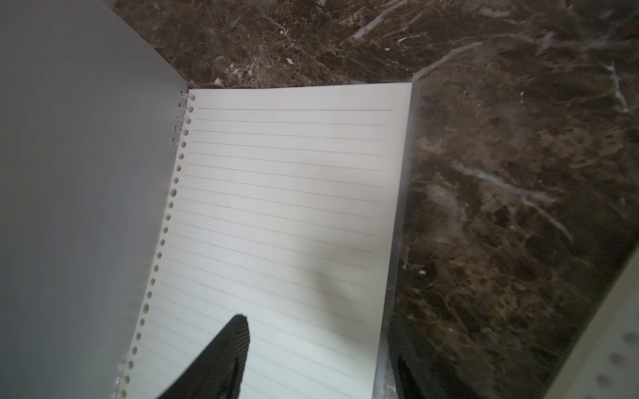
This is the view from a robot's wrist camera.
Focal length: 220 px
> How far would my fingertips travel in a straight line to get to the small notebook in cm? A rough figure will do.
7cm
